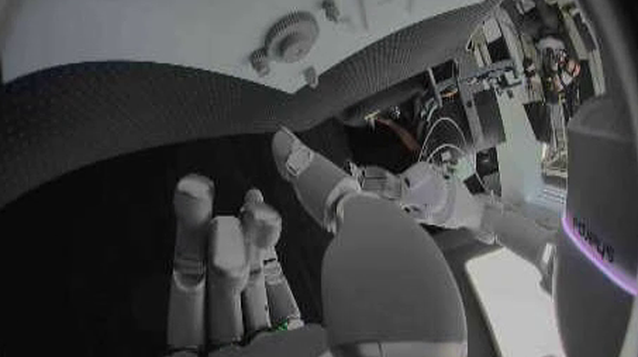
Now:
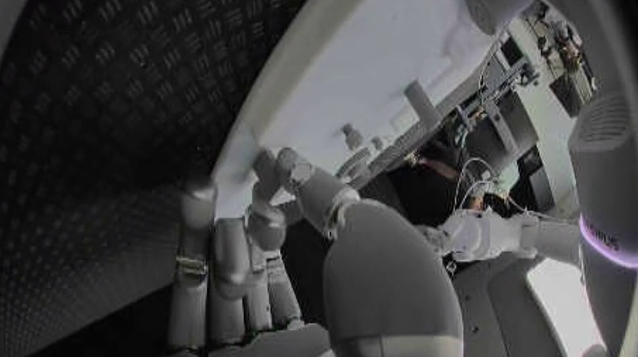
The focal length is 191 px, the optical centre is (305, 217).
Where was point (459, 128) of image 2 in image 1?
[428, 102]
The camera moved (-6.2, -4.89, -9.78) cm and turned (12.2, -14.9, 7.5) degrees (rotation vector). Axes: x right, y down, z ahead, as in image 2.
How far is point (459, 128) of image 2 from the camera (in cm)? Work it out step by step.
In image 1: (428, 102)
Lens distortion: too large to triangulate
Depth by eye ≈ 110.8 cm
